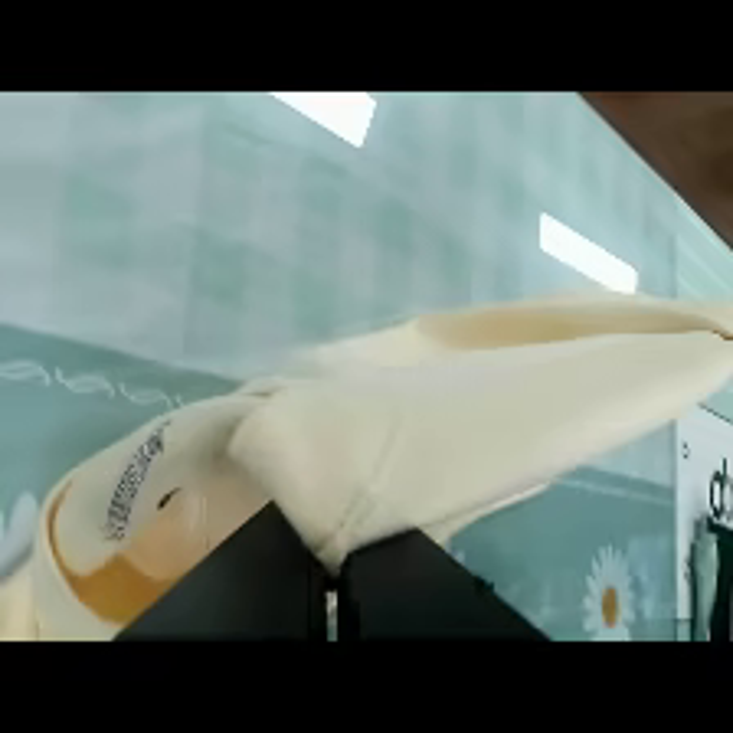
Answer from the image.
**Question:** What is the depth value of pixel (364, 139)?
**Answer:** The camera is 561 millimeters from pixel (364, 139).

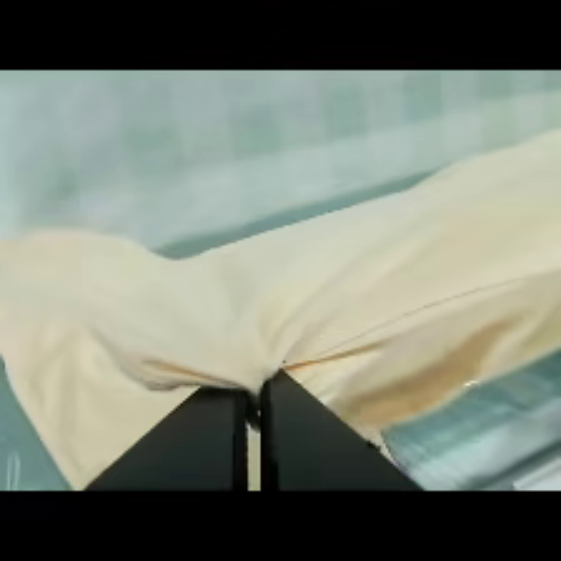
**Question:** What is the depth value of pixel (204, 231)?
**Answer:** The camera is 451 millimeters from pixel (204, 231).

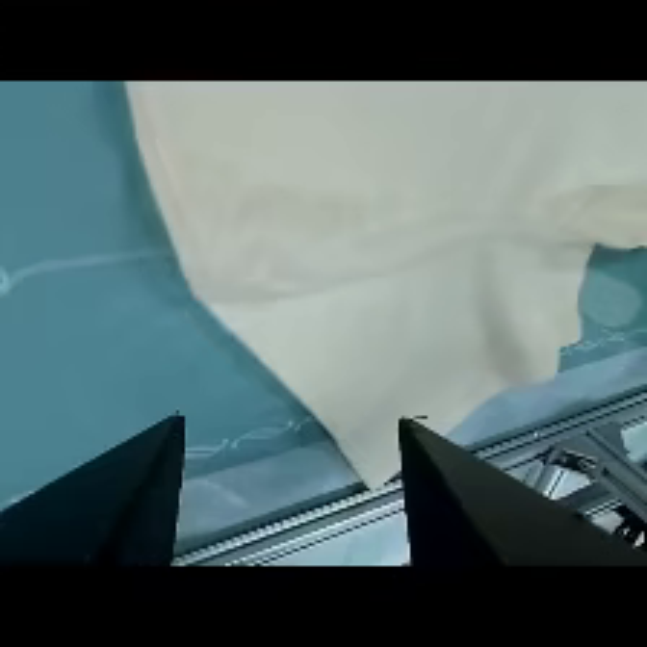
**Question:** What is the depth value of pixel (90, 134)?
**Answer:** The camera is 220 millimeters from pixel (90, 134).

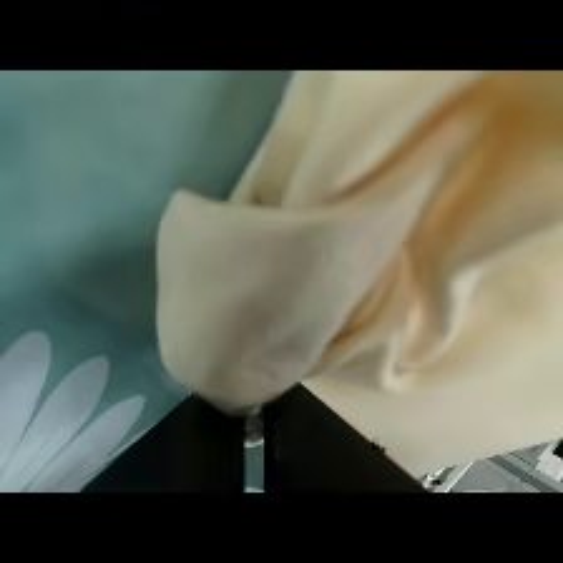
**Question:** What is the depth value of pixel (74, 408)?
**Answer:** The camera is 155 millimeters from pixel (74, 408).

